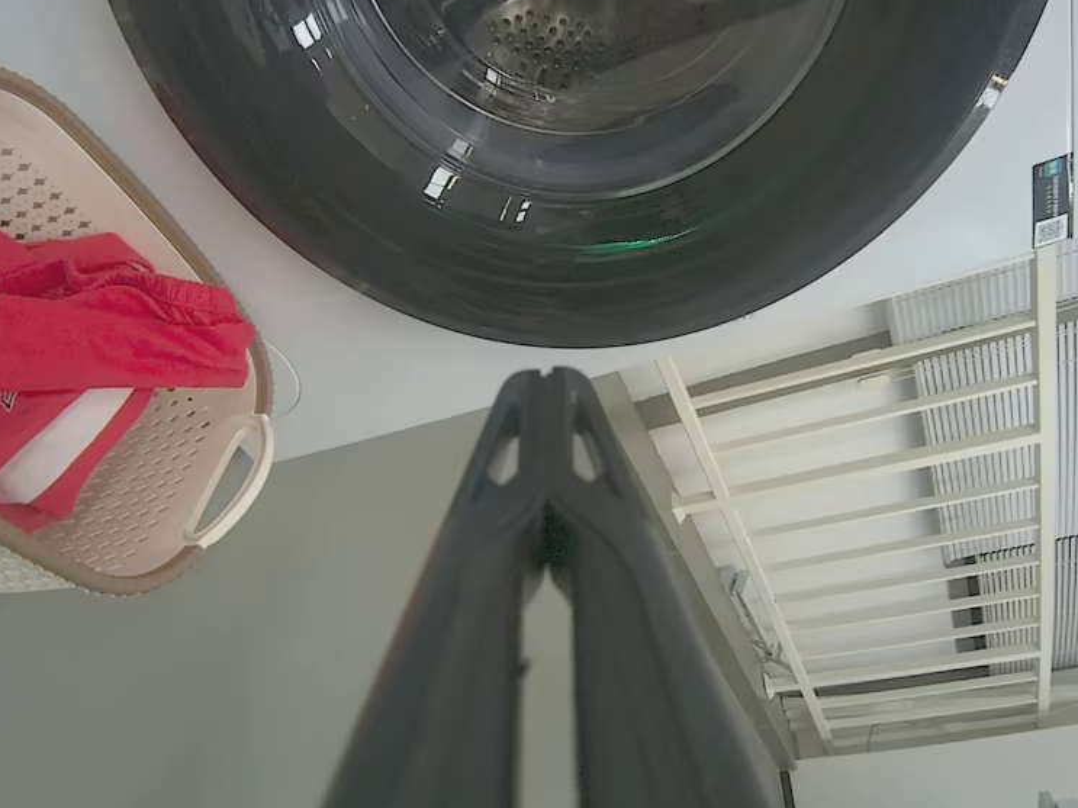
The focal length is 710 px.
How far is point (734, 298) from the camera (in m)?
0.46
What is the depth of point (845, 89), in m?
0.41
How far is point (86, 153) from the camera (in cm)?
43.7
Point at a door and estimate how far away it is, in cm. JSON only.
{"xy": [952, 60], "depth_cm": 36.0}
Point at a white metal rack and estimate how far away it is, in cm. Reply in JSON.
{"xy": [862, 463], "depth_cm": 165.5}
